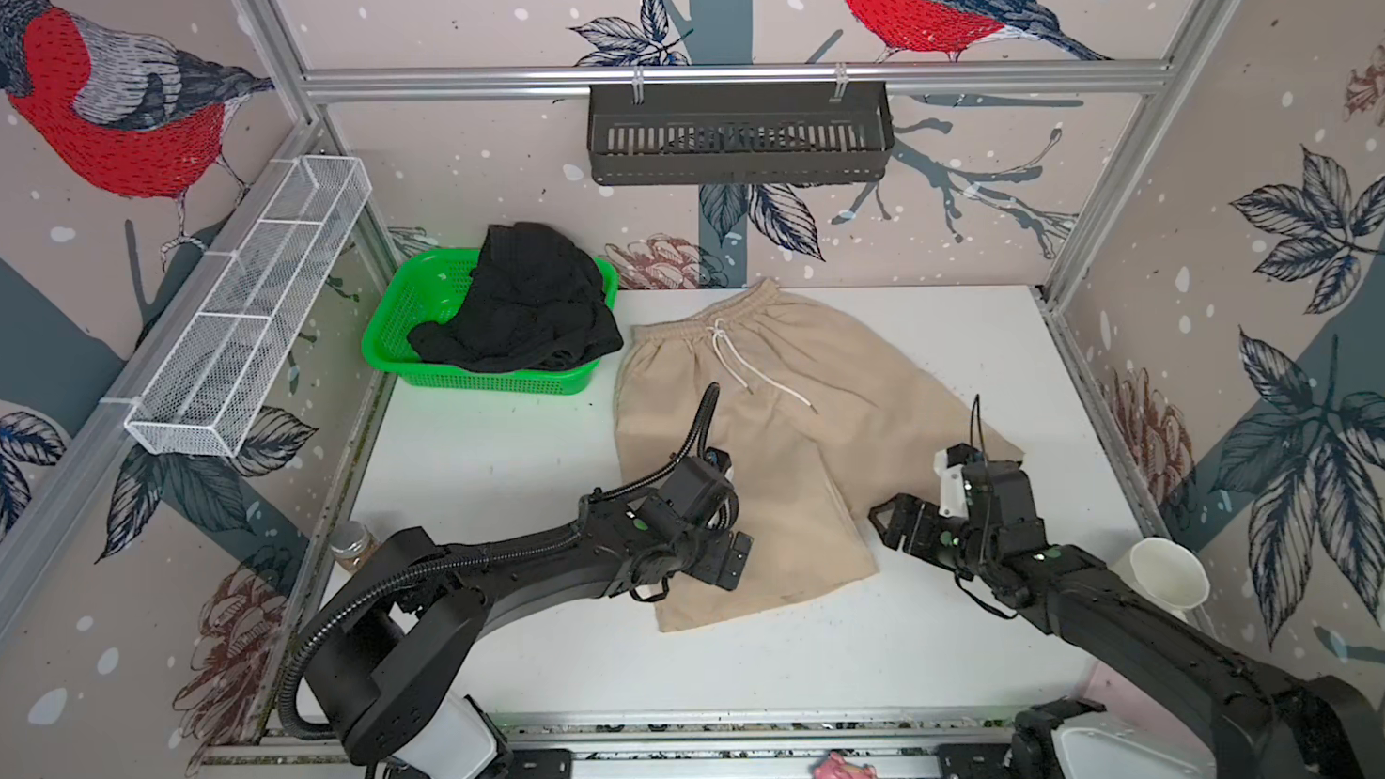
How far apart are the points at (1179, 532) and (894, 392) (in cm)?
43.4
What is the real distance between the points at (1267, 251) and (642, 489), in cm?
76.1
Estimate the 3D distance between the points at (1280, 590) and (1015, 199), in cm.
64.7
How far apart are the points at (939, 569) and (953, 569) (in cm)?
5.1
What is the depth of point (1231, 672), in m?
0.469
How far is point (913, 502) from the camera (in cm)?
80.2
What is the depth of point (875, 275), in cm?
124.9
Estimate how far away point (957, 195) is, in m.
1.127
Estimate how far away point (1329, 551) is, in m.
0.718
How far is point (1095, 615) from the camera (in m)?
0.569
